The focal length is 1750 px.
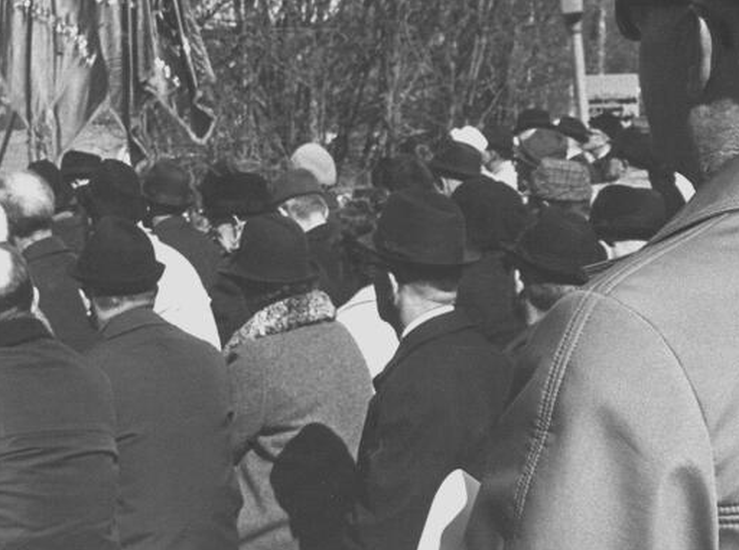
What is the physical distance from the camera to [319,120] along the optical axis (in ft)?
60.9

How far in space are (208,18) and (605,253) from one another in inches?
538

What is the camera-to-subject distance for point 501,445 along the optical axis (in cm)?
161

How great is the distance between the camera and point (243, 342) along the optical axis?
217 inches

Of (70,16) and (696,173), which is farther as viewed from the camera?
(70,16)

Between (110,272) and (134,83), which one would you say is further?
(134,83)

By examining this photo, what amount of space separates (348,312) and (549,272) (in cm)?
135

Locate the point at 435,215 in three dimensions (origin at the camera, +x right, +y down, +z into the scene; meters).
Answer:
(0.18, -0.16, 4.76)

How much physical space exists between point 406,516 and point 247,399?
1.18 metres

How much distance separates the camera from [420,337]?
4.53m

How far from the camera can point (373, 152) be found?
19.2 m

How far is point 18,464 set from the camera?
4.73 m

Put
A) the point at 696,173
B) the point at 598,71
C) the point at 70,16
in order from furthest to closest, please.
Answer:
the point at 598,71, the point at 70,16, the point at 696,173

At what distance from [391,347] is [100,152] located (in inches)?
631

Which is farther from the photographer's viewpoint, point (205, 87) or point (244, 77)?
point (244, 77)

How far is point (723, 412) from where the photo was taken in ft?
5.08

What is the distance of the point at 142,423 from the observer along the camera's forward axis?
17.4 feet

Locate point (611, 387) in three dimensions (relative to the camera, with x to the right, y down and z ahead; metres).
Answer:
(0.21, 0.10, 1.53)

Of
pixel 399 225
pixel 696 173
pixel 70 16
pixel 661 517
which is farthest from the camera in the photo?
pixel 70 16

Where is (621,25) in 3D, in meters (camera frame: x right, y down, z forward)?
(0.27, -0.27, 1.89)

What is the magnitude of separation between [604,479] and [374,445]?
9.62ft

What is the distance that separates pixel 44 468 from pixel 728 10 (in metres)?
3.34

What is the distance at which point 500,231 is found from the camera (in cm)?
686
